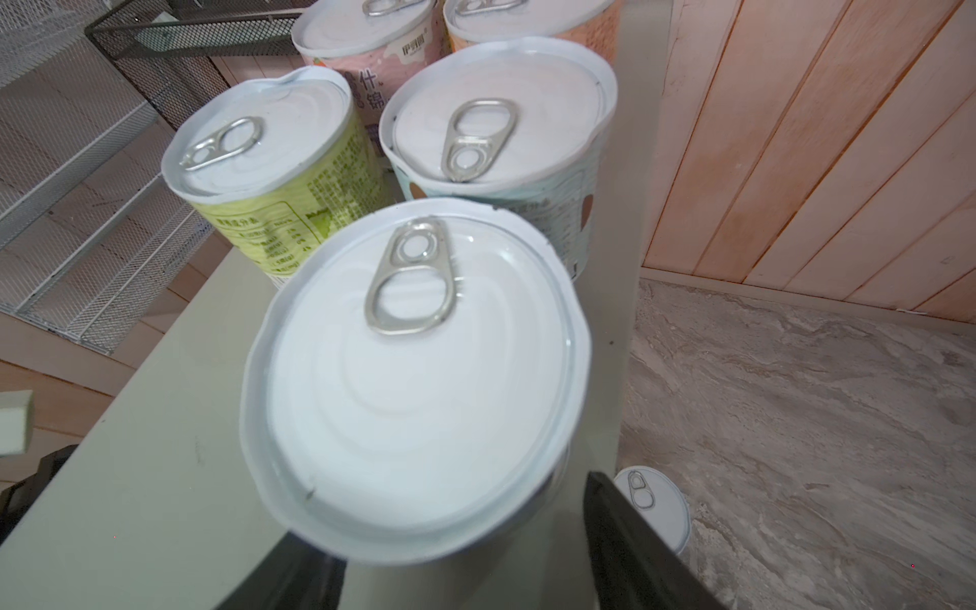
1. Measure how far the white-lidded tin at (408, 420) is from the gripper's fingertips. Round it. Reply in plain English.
From the fingertips, the distance to the white-lidded tin at (408, 420) comes to 0.04 m.
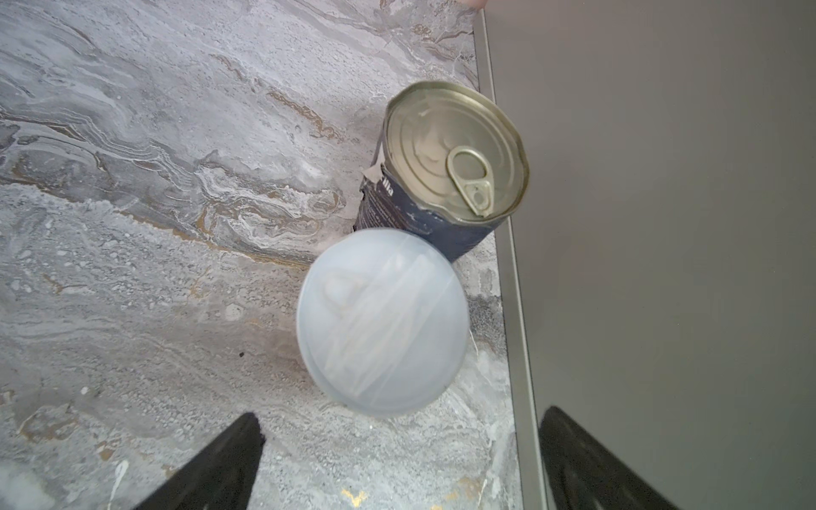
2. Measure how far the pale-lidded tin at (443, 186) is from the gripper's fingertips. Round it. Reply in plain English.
From the fingertips, the distance to the pale-lidded tin at (443, 186) comes to 0.09 m.
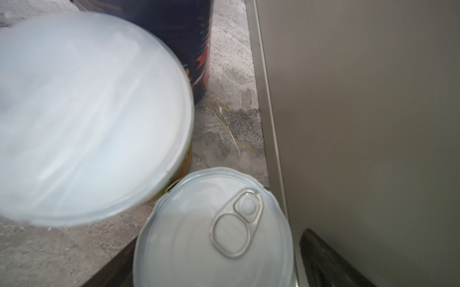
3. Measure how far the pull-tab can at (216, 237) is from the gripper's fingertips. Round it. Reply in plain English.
From the fingertips, the distance to the pull-tab can at (216, 237) comes to 0.02 m.
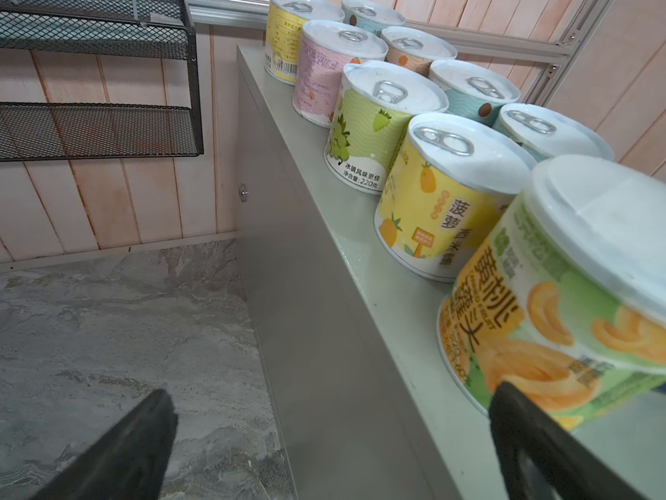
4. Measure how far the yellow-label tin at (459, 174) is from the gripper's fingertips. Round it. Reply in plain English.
From the fingertips, the distance to the yellow-label tin at (459, 174) comes to 0.11 m.
